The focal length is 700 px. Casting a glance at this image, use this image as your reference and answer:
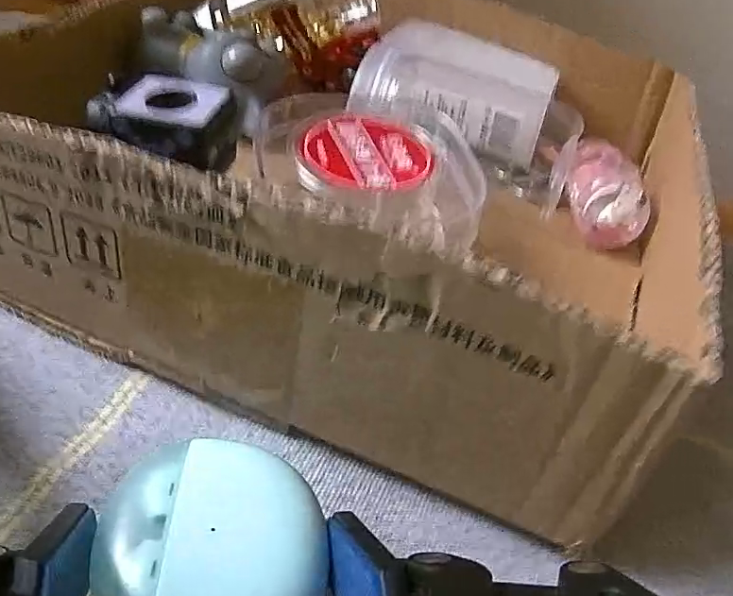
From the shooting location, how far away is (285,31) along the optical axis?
31.1 centimetres

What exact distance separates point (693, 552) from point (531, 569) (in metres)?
0.06

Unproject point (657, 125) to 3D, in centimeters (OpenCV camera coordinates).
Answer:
(15.8, -9.2, 34.5)

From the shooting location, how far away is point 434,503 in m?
0.20

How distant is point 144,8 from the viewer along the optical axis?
11.81 inches

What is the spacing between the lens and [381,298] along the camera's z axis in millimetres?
163

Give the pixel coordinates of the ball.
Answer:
(208, 562)

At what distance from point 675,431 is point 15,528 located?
172 millimetres

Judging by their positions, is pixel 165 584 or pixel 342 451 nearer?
pixel 165 584

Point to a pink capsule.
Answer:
(604,194)

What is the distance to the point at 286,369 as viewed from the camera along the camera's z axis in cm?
18.8

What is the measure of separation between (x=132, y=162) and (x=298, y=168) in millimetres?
63

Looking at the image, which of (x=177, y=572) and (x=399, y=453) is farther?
(x=399, y=453)

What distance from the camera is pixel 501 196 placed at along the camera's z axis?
1.005ft

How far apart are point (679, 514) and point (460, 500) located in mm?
85

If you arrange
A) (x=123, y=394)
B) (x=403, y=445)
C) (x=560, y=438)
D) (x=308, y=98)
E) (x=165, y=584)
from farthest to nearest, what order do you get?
(x=308, y=98) > (x=123, y=394) > (x=403, y=445) > (x=560, y=438) > (x=165, y=584)

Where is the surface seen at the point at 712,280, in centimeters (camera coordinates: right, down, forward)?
(9.5, -0.7, 17.6)

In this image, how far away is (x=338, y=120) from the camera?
239 mm

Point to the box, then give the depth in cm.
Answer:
(331,316), 17.1 cm

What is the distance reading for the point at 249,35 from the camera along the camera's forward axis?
0.951ft
